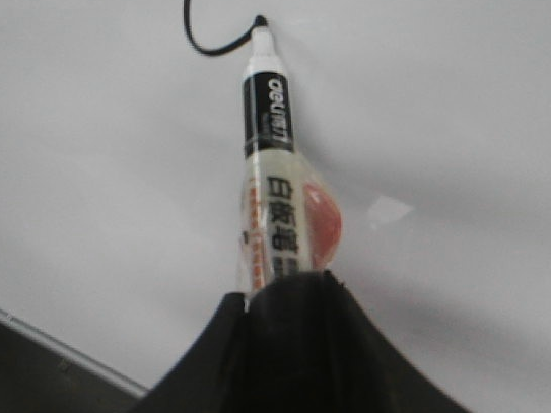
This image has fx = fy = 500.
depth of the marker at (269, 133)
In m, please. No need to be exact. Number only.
0.15
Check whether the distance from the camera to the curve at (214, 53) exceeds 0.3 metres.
No.
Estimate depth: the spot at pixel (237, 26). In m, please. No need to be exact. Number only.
0.17
